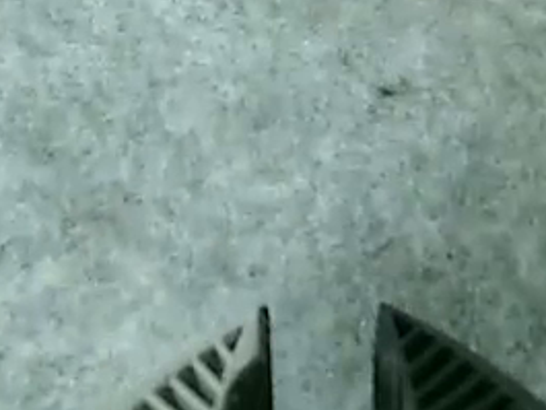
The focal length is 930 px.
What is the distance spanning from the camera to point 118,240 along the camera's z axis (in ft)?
0.509

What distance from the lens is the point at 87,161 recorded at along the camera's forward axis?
160 millimetres

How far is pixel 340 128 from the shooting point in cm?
15.0

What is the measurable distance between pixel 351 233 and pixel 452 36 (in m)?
0.036

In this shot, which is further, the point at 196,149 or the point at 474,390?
the point at 196,149

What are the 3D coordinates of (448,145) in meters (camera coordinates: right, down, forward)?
(0.027, -0.009, 0.145)

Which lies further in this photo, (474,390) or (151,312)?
(151,312)

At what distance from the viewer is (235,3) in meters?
0.160

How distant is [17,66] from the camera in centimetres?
16.7

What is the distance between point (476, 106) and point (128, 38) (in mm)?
61

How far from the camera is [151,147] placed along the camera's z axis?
158 mm

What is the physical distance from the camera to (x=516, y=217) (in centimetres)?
13.9

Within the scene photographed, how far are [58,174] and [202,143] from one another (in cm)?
2.5

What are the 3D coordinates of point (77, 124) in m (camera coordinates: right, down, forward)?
(-0.033, -0.014, 0.162)

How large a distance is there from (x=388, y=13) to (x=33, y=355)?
0.079 m

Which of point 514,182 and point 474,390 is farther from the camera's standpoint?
point 514,182

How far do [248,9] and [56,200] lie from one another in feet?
0.149

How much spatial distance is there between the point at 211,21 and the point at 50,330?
0.057 m

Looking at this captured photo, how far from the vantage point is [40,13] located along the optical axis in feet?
0.553

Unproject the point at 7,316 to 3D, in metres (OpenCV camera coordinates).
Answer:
(-0.043, 0.018, 0.157)

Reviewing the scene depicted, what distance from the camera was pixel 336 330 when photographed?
0.468ft
